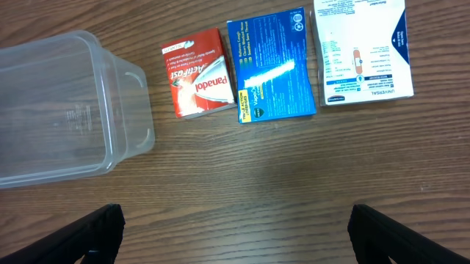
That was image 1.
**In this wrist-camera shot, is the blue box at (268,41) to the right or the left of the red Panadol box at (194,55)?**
Right.

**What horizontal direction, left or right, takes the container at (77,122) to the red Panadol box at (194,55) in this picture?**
Right.

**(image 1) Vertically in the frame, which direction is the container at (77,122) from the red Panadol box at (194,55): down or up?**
Down.

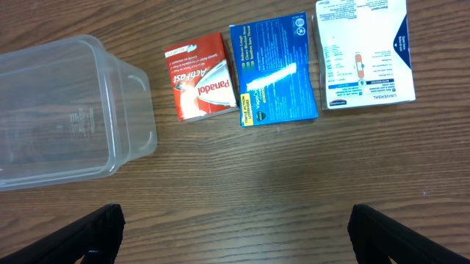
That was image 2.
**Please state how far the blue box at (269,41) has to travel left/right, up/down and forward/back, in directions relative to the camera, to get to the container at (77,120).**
10.2 inches left, 3.1 inches down, 3.4 inches forward.

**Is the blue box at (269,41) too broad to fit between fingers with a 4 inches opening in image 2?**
Nope.

